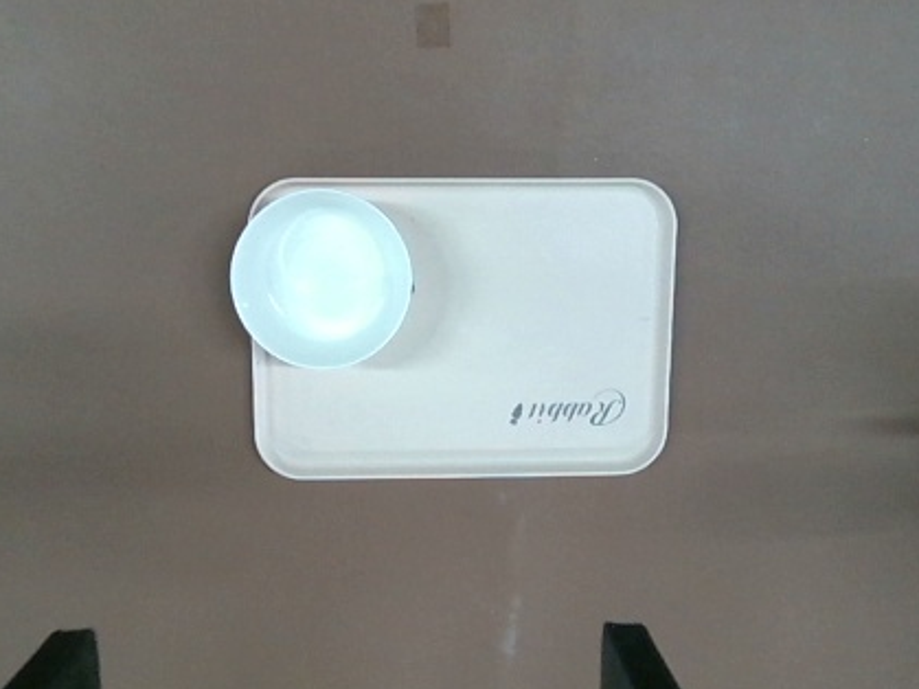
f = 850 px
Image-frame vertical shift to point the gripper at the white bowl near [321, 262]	Up
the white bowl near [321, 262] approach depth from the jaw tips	43.7 cm
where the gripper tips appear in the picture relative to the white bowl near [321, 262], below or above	Below
